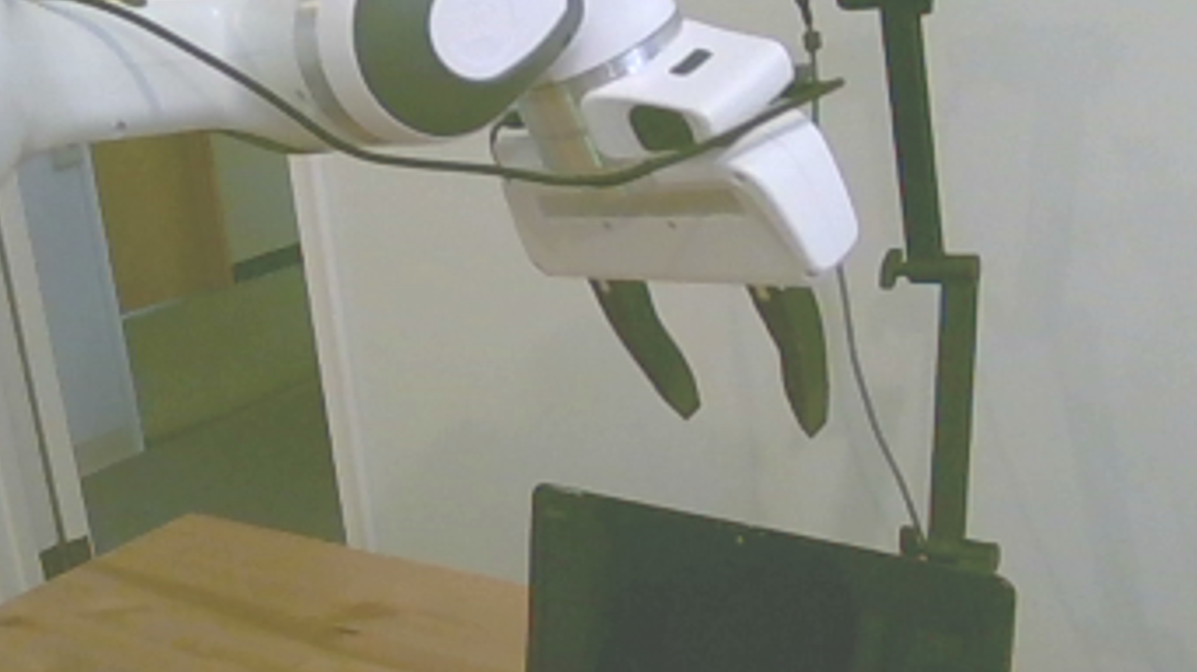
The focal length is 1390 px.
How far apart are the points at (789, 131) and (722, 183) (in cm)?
3.8
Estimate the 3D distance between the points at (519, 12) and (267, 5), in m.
0.116
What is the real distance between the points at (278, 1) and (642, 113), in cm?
16.5
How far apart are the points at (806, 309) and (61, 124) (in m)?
0.354
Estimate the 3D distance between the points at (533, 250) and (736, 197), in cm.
15.6
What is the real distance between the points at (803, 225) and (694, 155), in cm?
5.5
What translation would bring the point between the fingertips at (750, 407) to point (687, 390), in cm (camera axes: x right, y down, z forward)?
-2.7, -0.9, 2.9
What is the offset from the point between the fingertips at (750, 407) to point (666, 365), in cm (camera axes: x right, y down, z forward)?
-4.1, -2.2, 1.8
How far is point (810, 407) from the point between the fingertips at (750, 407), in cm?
5.2
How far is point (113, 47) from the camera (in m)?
0.597
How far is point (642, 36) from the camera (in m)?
0.616
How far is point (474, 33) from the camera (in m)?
0.552
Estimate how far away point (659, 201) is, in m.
0.660
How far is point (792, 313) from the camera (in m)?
0.657
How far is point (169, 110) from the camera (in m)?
0.619
